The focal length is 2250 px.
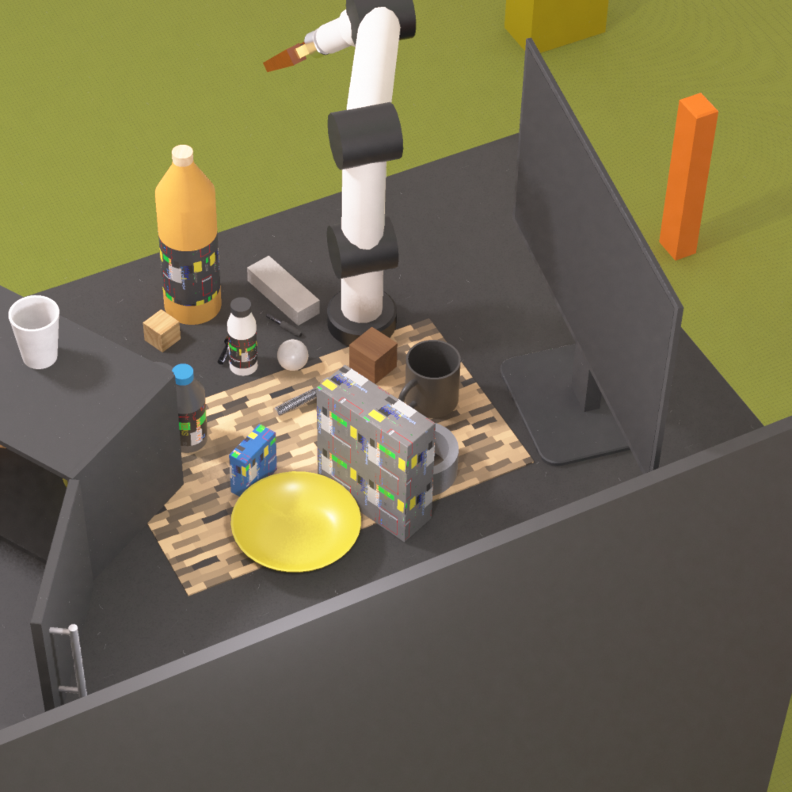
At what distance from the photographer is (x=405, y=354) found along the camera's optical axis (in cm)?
340.8

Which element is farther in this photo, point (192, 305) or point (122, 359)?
point (192, 305)

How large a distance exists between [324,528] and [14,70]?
7.849ft

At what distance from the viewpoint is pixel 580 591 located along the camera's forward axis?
3.05 m

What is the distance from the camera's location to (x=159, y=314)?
3.41 m

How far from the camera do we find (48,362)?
3057 mm

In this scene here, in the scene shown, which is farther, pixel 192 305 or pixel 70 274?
pixel 70 274

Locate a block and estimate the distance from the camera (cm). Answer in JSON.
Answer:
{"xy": [373, 355], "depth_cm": 333.6}

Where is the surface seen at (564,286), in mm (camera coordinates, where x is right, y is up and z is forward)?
(243, 159, 3254)

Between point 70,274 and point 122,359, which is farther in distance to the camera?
point 70,274

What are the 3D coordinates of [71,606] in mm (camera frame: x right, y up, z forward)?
(-425, -276, 2951)

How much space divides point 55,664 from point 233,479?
17.08 inches

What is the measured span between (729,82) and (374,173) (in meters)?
2.25

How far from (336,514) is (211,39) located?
2392 mm

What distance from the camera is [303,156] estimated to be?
16.533 ft

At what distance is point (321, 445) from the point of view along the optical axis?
316.2 cm

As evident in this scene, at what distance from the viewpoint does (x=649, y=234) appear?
16.033 ft

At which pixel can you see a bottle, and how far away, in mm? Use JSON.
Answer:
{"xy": [188, 241], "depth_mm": 3319}

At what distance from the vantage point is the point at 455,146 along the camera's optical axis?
5.07 metres
